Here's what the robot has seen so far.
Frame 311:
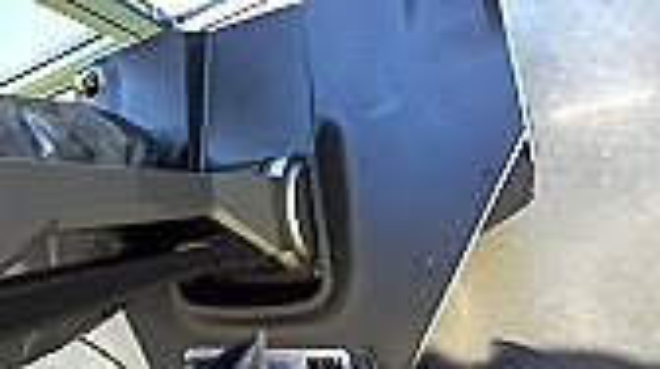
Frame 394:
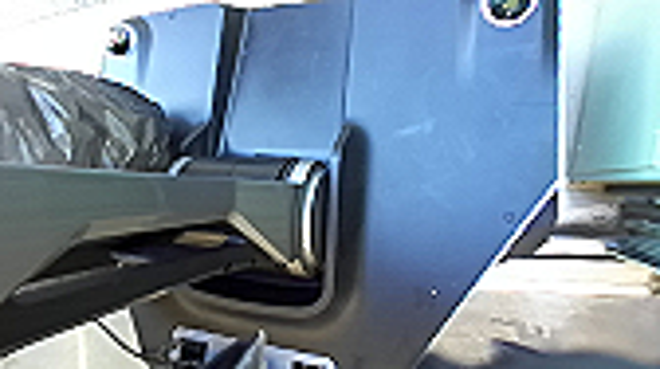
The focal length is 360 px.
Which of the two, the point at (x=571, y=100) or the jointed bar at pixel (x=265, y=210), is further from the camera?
The point at (x=571, y=100)
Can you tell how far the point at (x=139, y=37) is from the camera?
Approx. 21.4 in
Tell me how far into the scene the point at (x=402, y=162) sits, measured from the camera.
Approx. 15.3 in
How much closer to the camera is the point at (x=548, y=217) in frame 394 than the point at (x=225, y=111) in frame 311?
5.6 in
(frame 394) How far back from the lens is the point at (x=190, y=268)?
Approx. 9.2 in
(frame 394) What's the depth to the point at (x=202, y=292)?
Approx. 16.4 in
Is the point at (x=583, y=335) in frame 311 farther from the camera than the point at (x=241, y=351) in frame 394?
Yes
